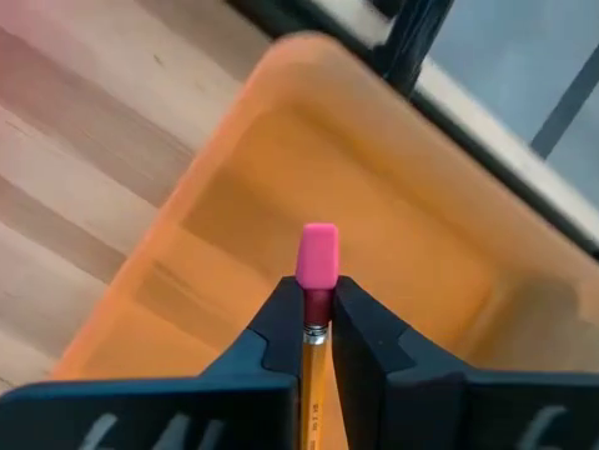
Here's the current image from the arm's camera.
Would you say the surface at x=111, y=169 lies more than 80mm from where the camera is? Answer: Yes.
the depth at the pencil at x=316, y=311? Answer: Approximately 9cm.
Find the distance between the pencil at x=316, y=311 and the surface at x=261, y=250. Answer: Approximately 11cm.
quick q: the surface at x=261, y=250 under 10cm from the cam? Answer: No.
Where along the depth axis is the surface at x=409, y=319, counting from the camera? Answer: Approximately 23cm.
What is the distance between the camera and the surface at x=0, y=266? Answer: Approximately 18cm.
